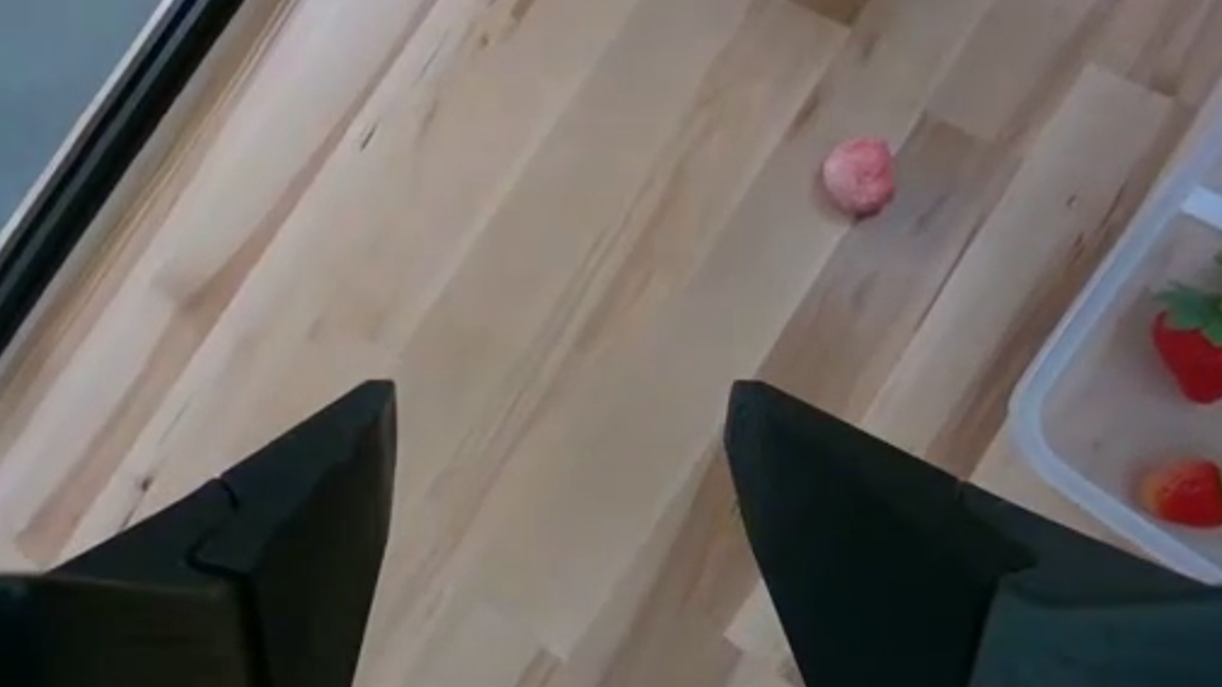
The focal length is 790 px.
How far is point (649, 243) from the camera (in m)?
0.348
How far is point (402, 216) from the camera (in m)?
0.375
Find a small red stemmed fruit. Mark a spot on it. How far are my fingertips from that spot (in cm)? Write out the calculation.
Where the fingertips would meet: at (579, 423), depth ≈ 11.0 cm
Small red stemmed fruit: at (1186, 492), depth ≈ 27.7 cm
Forward = object depth - fingertip depth = 27.7 - 11.0 = 16.7 cm
Right of the fingertips ≈ 23.3 cm
Down from the fingertips ≈ 5.5 cm
Distance = sqrt(forward^2 + right^2 + down^2) = sqrt(16.7^2 + 23.3^2 + 5.5^2) = 29.2 cm
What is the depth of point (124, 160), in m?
0.410
